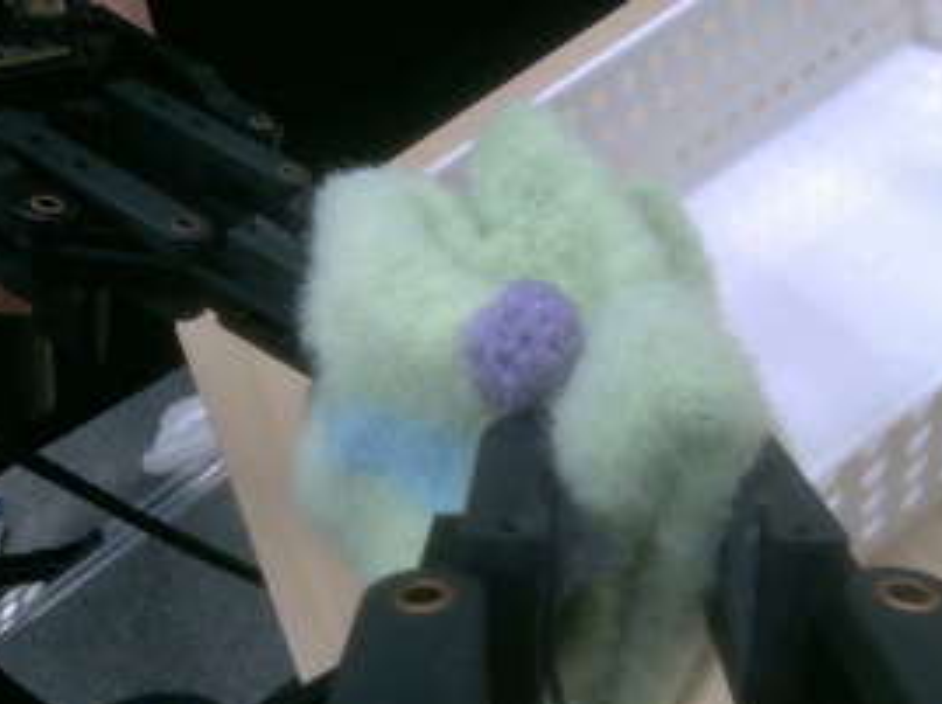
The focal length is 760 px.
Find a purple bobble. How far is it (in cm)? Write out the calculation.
Location: (523, 344)
Edge pixels: (477, 387), (570, 306)
Span in pixels = √((570 − 477)² + (387 − 306)²) = 123 px
True span ≈ 1.5 cm
Distance from the camera = focal length × true span / span in pixels = 760 × 1.5 / 123 = 9.3 cm
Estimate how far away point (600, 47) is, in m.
0.498
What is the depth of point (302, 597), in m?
0.303
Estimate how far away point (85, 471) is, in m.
1.502
